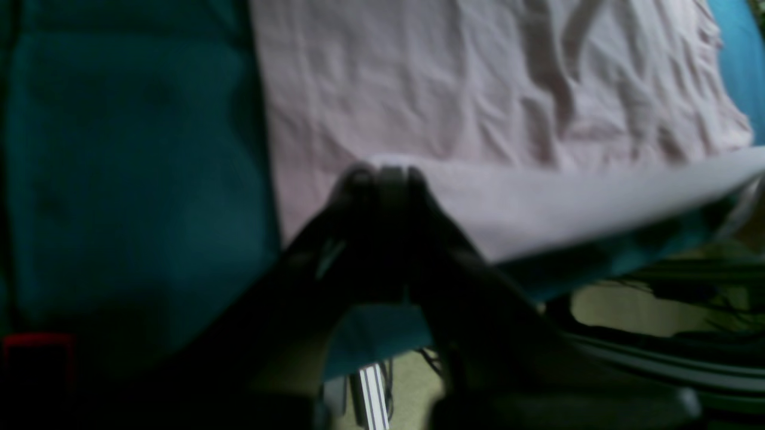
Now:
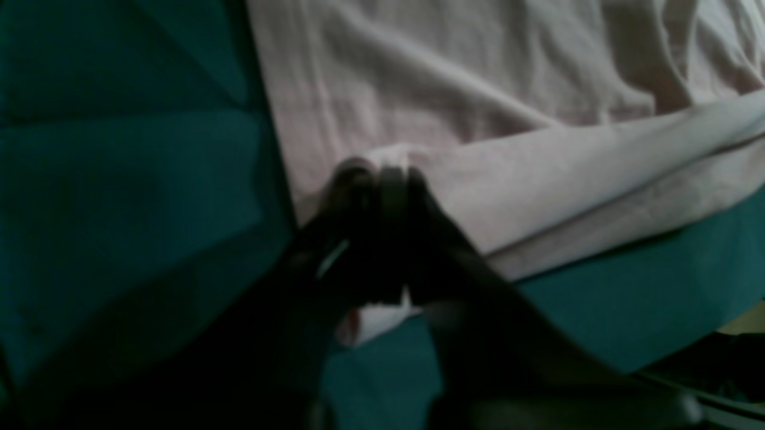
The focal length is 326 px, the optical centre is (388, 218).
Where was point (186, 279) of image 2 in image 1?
[195, 184]
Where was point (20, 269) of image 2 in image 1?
[43, 157]
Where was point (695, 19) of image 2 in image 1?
[588, 41]
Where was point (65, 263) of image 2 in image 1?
[86, 157]
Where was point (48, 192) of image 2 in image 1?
[75, 95]
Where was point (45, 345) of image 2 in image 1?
[61, 227]
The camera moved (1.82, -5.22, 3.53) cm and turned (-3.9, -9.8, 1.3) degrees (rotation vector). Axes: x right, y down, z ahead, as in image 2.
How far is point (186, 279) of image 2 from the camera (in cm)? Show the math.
In image 1: (195, 184)
Lens distortion: small
Without the rotation = (195, 184) rotated by (3.9, 9.8, -1.3) degrees = (262, 168)
Shift in y = 168 - 279 = -111 px
Pixels from centre = 168 - 218 = -50 px
Depth = (focal length * move down - pixels from centre * move ahead) / shift = (326 * (-5.22) - (-50) * 3.53) / (-111) = (-1701.72 - (-176.5)) / (-111) = -1525.22 / (-111) = 13.7 cm
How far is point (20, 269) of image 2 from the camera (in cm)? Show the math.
In image 1: (43, 157)
Lens distortion: too large to triangulate
Depth by eye: about 12.1 cm
